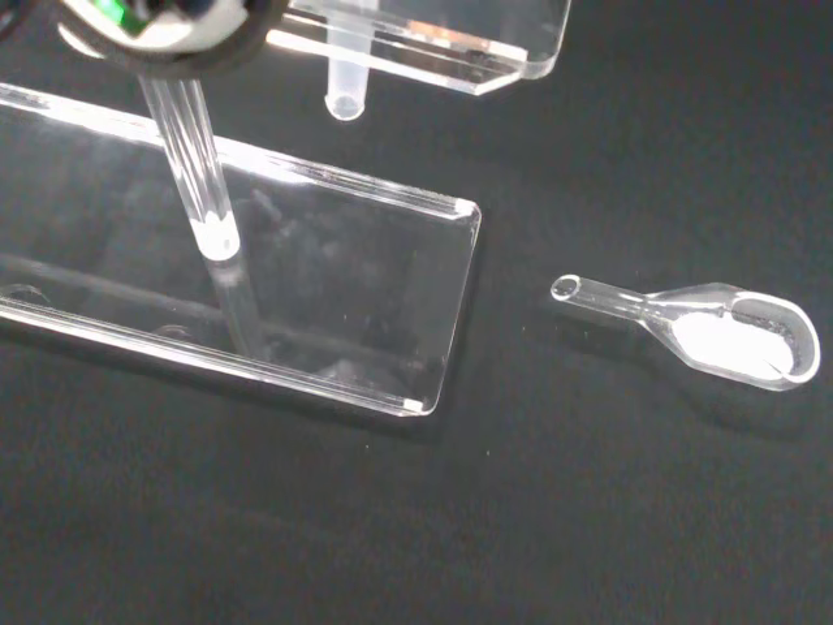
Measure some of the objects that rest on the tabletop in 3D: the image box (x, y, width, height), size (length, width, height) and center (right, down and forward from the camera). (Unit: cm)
glass weighing funnel: [551, 275, 270, 116], [10.3, 3.2, 1.9], [10.7, 0.4, 31.6] cm

